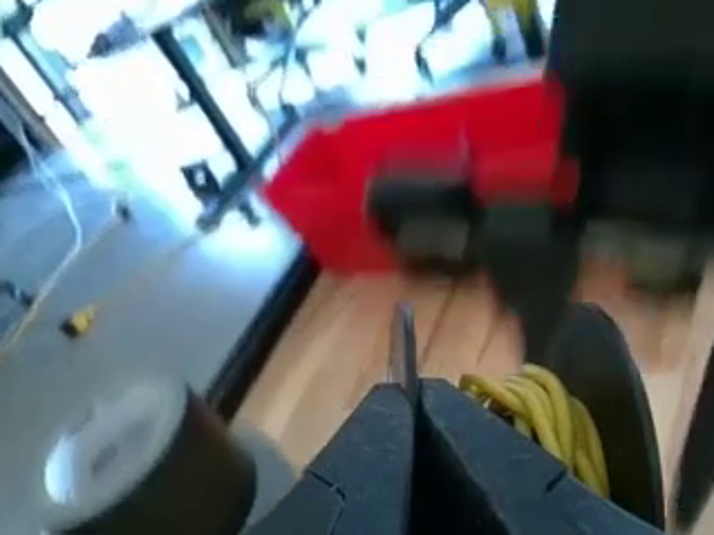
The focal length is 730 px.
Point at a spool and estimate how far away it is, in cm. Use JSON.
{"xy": [151, 473], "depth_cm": 35.9}
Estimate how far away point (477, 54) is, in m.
2.939
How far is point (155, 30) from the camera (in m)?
2.498
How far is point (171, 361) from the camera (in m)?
2.327
